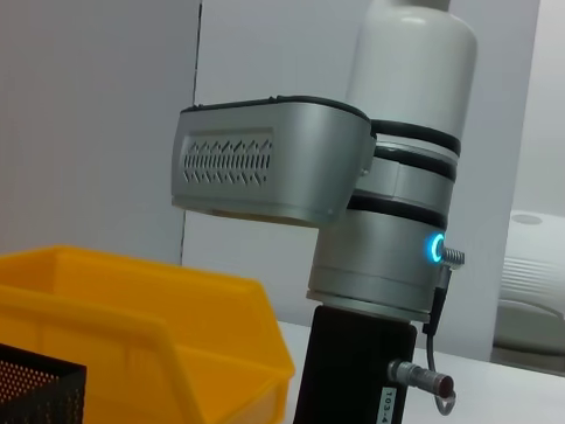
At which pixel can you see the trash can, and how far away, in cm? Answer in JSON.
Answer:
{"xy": [81, 340], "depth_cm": 41.9}

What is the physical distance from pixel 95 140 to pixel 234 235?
0.251 metres

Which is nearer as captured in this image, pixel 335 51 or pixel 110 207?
pixel 110 207

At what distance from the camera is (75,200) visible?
27.54 inches

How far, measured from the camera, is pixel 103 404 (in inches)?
16.50

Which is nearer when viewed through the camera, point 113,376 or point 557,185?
point 113,376

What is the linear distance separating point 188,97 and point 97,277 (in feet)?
1.289

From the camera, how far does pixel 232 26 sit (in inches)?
35.14

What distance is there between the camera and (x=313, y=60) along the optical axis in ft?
2.853

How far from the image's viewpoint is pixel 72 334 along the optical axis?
0.421 meters

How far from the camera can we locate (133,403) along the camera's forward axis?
0.410 metres

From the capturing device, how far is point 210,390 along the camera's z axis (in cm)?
51.9

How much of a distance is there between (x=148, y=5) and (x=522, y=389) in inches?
22.11

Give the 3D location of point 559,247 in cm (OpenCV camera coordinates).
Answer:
(106.1, 13.5, 276.2)

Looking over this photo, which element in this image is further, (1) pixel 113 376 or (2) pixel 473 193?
(2) pixel 473 193

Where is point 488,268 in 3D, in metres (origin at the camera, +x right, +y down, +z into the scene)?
(0.240, 0.066, 0.836)

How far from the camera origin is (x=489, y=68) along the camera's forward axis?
2.693 feet

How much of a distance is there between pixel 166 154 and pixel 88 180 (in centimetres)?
15.6
